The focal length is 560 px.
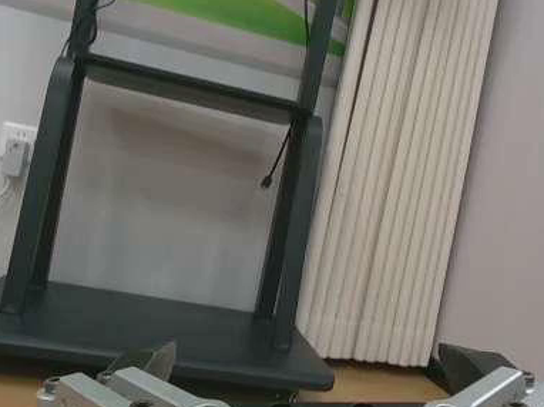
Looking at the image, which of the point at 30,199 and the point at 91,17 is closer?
the point at 30,199

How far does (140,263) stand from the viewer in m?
1.39

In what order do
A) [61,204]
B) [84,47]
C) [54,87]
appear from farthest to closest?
1. [61,204]
2. [84,47]
3. [54,87]

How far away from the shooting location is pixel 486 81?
1.44 metres

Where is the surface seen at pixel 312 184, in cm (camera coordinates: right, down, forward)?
(8.6, -4.0, 118.0)

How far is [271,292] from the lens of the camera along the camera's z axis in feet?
4.40

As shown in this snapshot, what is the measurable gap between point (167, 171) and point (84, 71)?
1.053 feet

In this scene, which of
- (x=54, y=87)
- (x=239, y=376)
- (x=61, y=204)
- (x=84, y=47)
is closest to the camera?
(x=239, y=376)

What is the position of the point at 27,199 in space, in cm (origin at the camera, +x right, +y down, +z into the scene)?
(-45.8, -0.6, 105.4)

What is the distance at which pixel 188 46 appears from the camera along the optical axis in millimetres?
1377

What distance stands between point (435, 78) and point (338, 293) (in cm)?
57.8

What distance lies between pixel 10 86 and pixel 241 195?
1.952 feet

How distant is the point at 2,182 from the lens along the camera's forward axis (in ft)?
4.29

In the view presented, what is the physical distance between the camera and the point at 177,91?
1.19m

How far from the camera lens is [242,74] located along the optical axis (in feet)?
4.63

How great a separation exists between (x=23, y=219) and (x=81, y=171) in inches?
12.25

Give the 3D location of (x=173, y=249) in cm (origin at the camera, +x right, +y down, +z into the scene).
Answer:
(-24.9, 11.7, 140.8)

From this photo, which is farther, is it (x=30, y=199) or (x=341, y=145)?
(x=341, y=145)

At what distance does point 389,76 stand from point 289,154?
1.017ft

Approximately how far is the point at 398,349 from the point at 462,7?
0.86m

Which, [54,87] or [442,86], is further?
[442,86]

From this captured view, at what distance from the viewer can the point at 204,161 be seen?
1408 mm

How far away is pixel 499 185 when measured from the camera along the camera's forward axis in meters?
1.32
